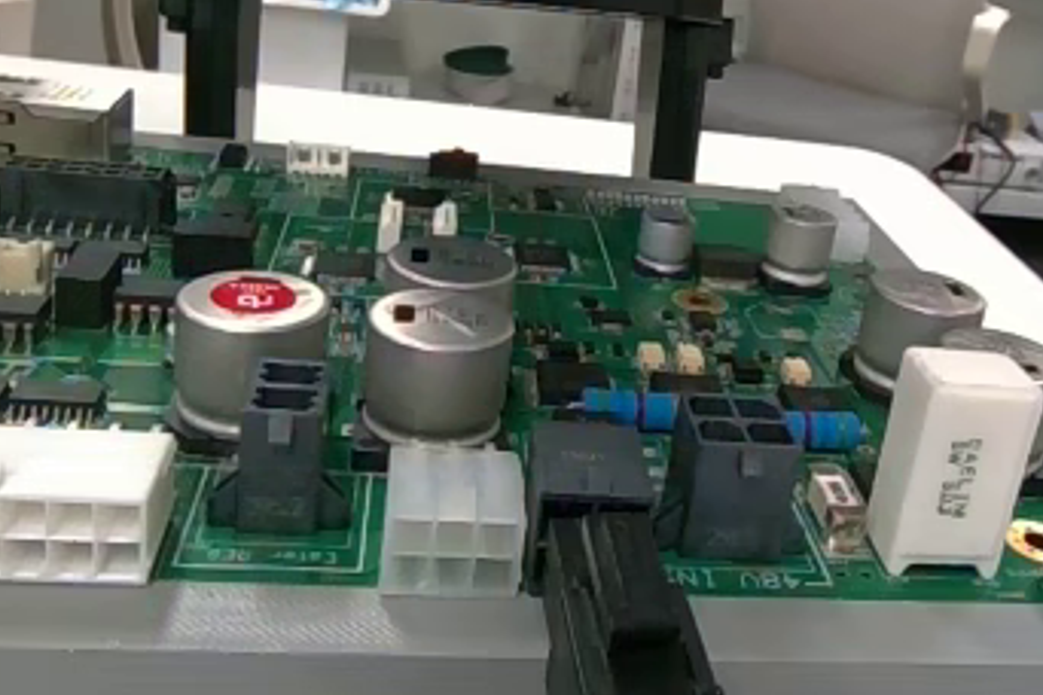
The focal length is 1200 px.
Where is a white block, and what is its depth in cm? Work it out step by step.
Position in the image: (956, 452)
Opposite edges: (931, 561), (979, 353)
Apparent size = sqrt((979 - 931)**2 + (561 - 353)**2) = 213 px
Physical size ~ 2.5 cm
Depth = focal length * physical size / apparent size = 1200 * 2.5 / 213 = 14.1 cm
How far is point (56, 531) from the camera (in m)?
0.114
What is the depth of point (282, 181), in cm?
23.4
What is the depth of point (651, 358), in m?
0.178
